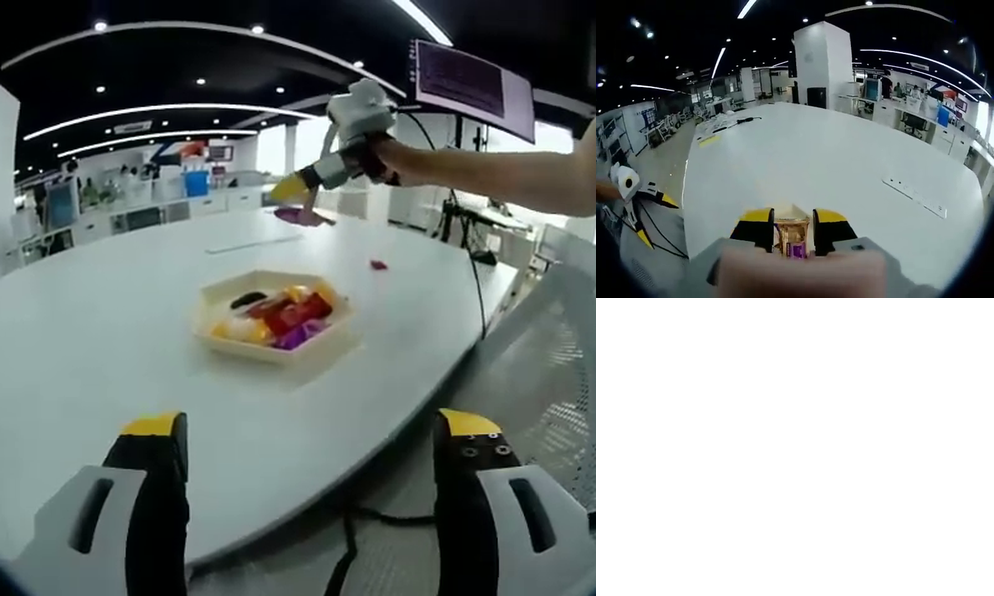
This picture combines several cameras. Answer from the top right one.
How do the surface at (828, 89) and the table at (845, 161) compare, which is closer to the camera?
=> table at (845, 161)
i need the depth for the surface at (722, 75)
Use m. Number only.
=> 5.12
Which is closest to the camera between the surface at (736, 213) and the surface at (769, 86)?
=> surface at (736, 213)
From the camera's point of view, which is nearer: the surface at (849, 122) or the surface at (826, 63)?
=> surface at (849, 122)
Tell me the distance from the viewpoint to the surface at (749, 69). Use m. Number only.
=> 5.47
